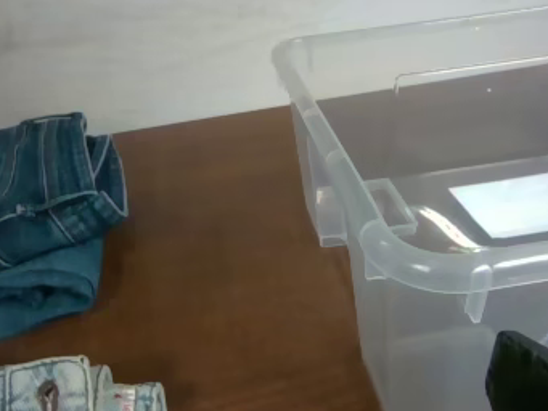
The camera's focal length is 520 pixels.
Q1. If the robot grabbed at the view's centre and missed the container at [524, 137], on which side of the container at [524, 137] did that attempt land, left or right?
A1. Left.

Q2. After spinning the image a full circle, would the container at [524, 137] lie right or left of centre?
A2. Right.

